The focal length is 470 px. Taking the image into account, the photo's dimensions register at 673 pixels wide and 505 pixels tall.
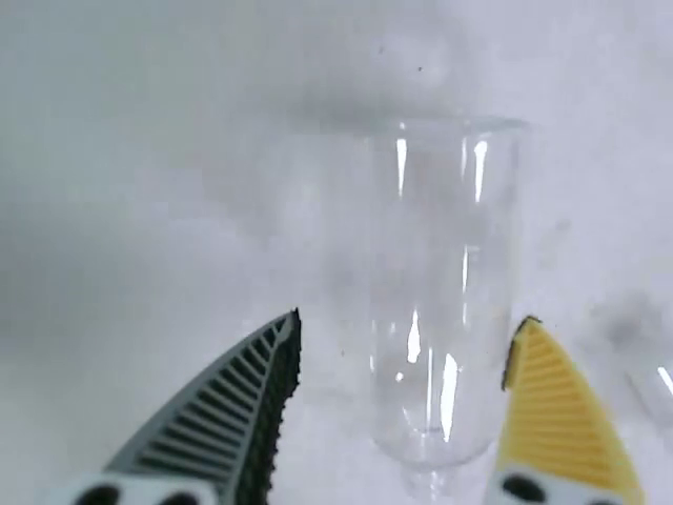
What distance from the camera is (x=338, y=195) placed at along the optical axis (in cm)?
13.4

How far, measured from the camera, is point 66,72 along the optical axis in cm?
12.3

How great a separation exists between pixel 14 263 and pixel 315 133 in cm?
9.7

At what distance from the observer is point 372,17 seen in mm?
119

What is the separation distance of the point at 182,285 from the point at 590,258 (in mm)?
121

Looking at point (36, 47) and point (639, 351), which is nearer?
point (36, 47)

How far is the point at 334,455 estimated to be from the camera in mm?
163

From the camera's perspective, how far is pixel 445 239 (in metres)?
0.14

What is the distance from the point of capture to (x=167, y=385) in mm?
154

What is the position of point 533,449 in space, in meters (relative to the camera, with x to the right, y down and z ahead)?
(0.037, 0.037, 0.090)

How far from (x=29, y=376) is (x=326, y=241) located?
10.5 cm

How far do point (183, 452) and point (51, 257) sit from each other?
0.09 m

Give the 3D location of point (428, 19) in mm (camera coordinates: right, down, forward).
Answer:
(23, -59, 119)

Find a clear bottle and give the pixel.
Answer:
(442, 264)

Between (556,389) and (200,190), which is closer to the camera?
(556,389)

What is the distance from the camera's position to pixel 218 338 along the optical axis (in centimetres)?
14.8

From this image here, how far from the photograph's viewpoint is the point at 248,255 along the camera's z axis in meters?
0.14
